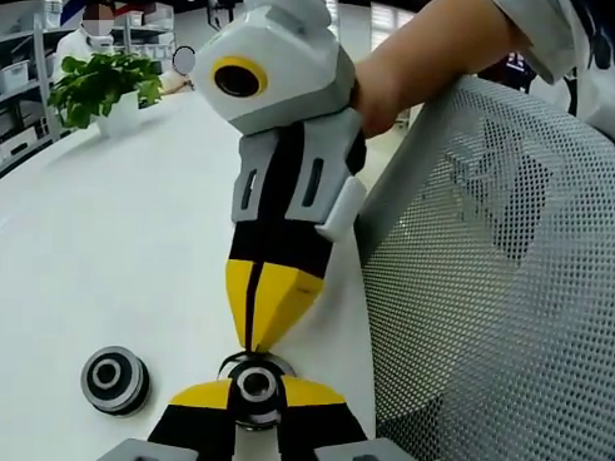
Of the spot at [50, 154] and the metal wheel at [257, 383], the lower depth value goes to the metal wheel at [257, 383].
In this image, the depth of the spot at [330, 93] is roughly 11.5 cm.
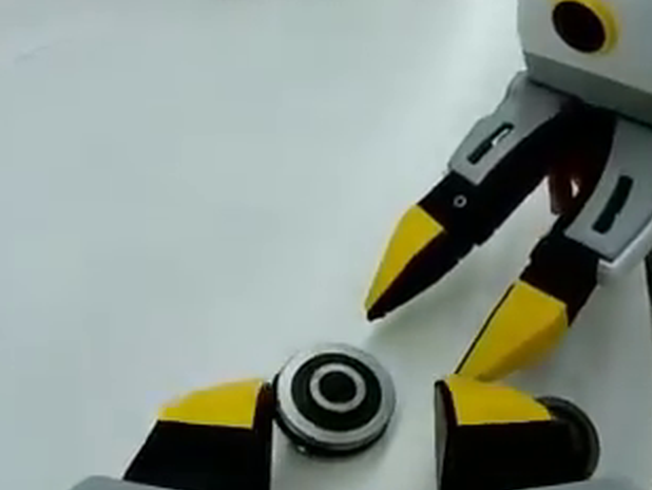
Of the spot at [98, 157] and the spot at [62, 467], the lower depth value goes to the spot at [62, 467].
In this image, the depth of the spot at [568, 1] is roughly 12.1 cm.
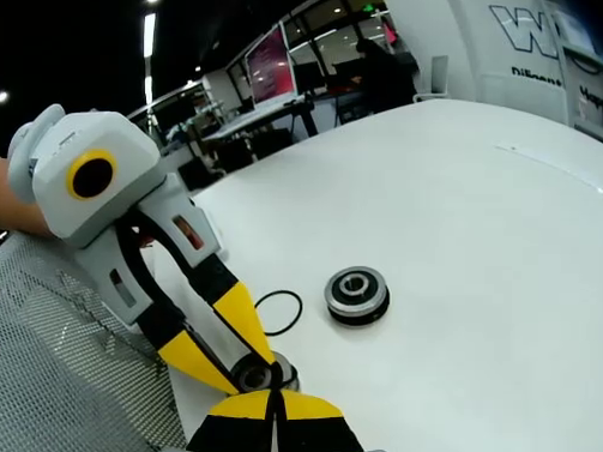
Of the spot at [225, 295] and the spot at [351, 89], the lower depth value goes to the spot at [225, 295].
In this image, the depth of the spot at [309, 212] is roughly 29.9 cm.
